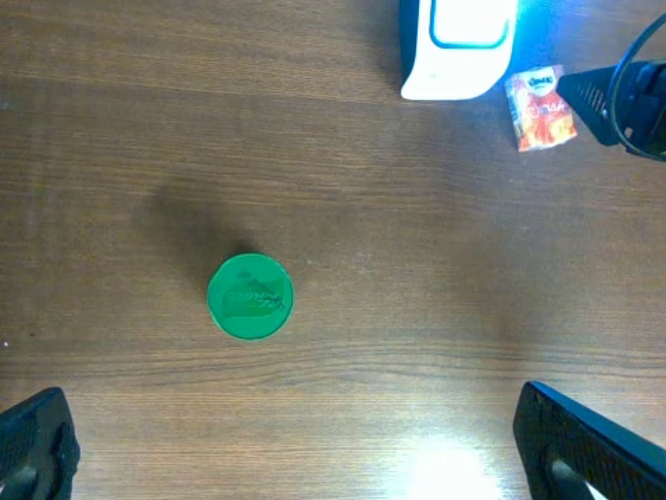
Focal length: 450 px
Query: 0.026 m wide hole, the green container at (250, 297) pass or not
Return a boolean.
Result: false
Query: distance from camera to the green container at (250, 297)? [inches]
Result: ~13.4 in
